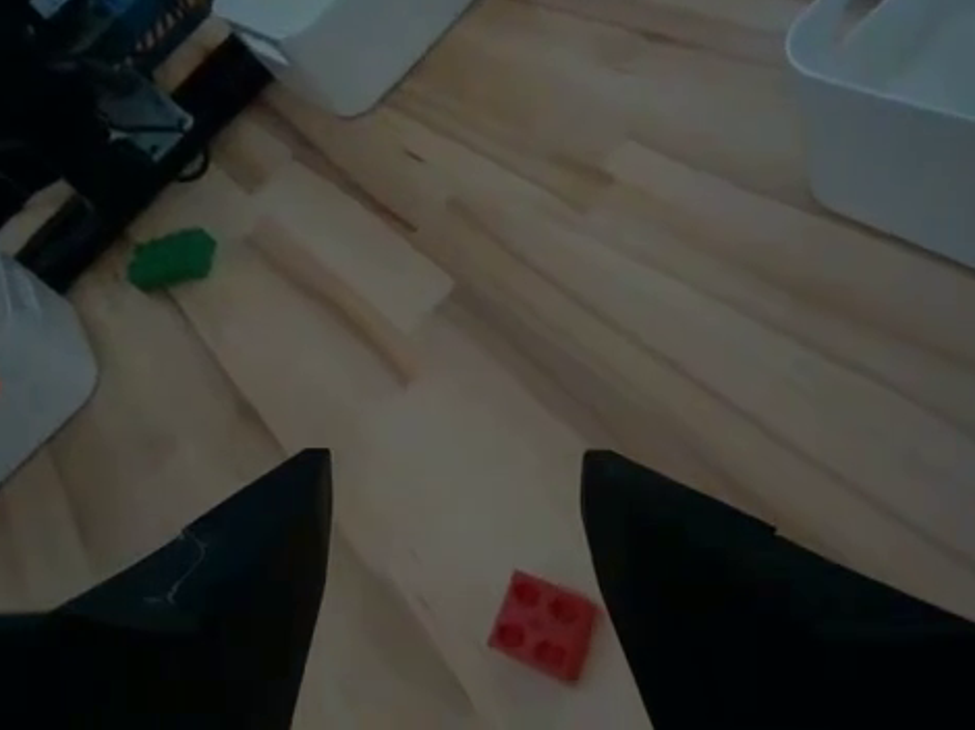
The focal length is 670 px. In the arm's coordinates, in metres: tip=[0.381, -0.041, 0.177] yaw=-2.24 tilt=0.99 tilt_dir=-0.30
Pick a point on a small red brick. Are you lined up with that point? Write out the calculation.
Small red brick: pixel (542, 621)
Where the gripper would land if it went straight down: (670, 635)
Gap right in the image ≈ -0.043 m
Gap up in the image ≈ 0.006 m
Image right, in the arm's axes = (cos(yaw), sin(yaw)) = (cos(-2.24), sin(-2.24)) = (-0.620, -0.784)
Image up, in the arm's axes = (-sin(yaw), cos(yaw)) = (0.784, -0.620)
Move = gap right · image right + gap up · image up = -0.043 · (-0.620, -0.784) + 0.006 · (0.784, -0.620) = (0.031, 0.030) m
Goal = tip + move = (0.381, -0.041) + (0.031, 0.030) = (0.412, -0.011) m
Length of the move = √(0.031² + 0.030²) = 0.043 m
Lined up (within 0.02 m)? 0.043 ≥ 0.02, so no
